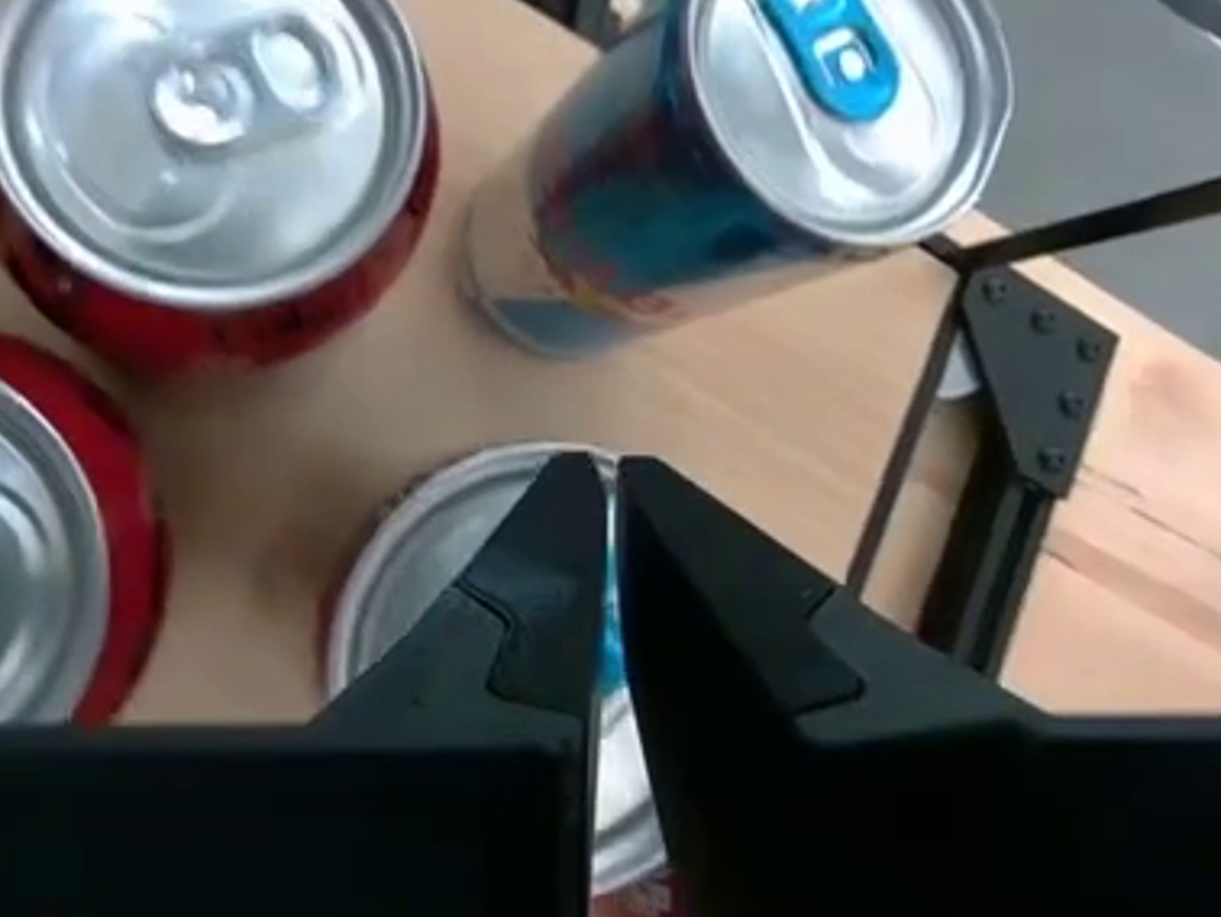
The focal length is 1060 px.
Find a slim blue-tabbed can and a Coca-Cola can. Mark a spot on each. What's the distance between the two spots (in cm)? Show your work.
Slim blue-tabbed can: at (770, 140), depth ≈ 14.0 cm
Coca-Cola can: at (195, 117), depth ≈ 12.9 cm
Offset across the image ≈ 7.3 cm
Depth offset = 14.0 − 12.9 = 1.1 cm
Total distance = √(offset across the image² + depth offset²) = √(7.3² + 1.1²) = 7.4 cm
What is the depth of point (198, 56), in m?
0.131
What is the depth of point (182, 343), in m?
0.135
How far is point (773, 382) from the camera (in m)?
0.285
